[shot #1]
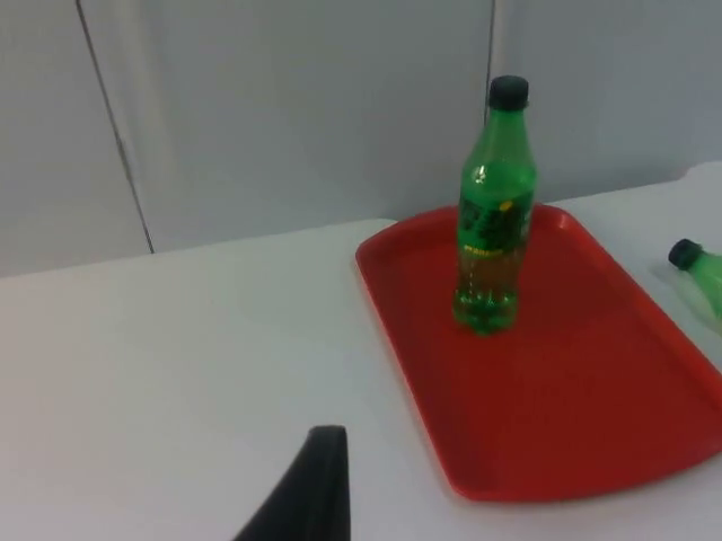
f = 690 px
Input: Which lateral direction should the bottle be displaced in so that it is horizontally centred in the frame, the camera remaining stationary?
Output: left
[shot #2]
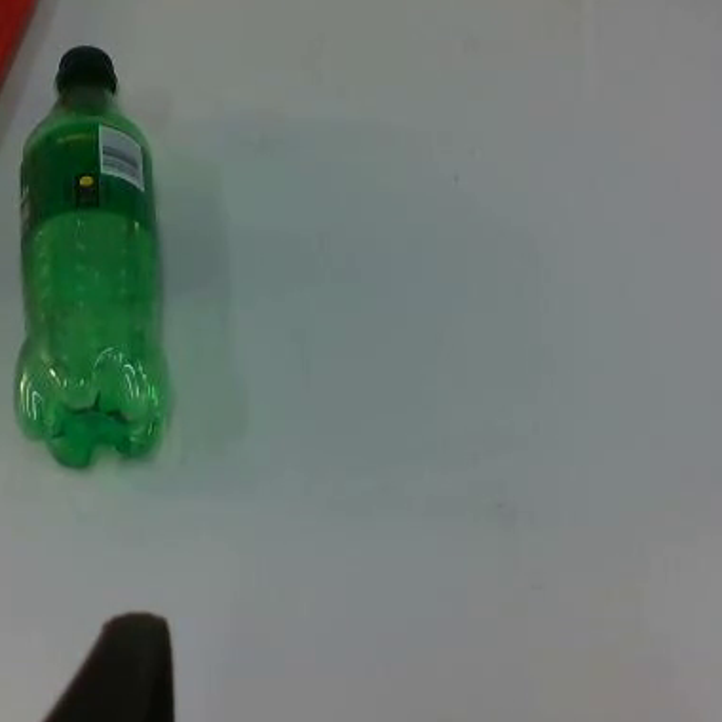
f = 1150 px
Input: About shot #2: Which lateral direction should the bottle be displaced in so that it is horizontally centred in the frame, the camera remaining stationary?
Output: right
